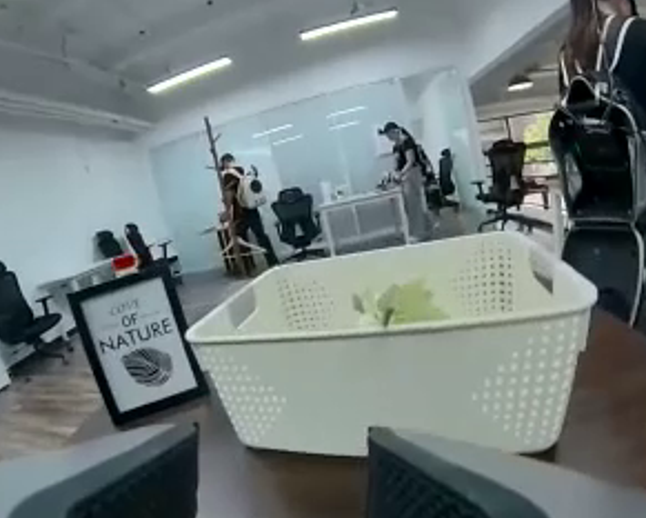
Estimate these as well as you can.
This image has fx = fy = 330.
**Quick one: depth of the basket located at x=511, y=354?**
It's 0.23 meters away.

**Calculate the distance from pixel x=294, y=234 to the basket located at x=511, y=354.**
Somewhere around 4.22 meters.

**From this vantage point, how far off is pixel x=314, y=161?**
Somewhere near 4.94 meters.

